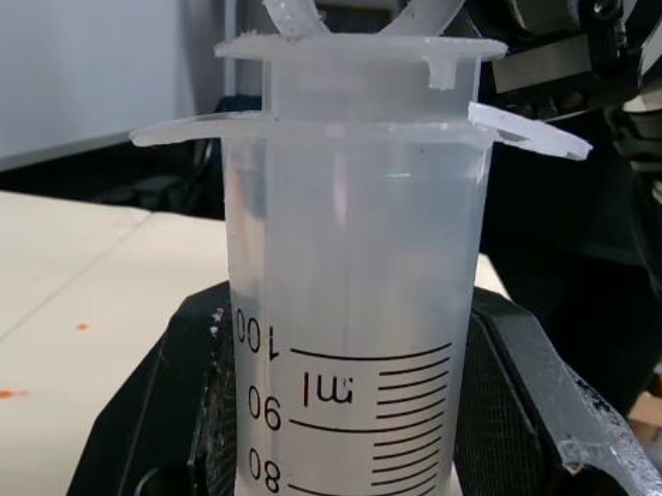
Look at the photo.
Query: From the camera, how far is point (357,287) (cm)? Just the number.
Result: 7.1
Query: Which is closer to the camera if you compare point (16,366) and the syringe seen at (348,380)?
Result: syringe seen at (348,380)
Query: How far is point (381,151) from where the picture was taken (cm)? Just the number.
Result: 6.7
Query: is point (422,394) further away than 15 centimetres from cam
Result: no
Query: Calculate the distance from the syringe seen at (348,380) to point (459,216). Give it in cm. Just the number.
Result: 2.6
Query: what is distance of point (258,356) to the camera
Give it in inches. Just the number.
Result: 3.0
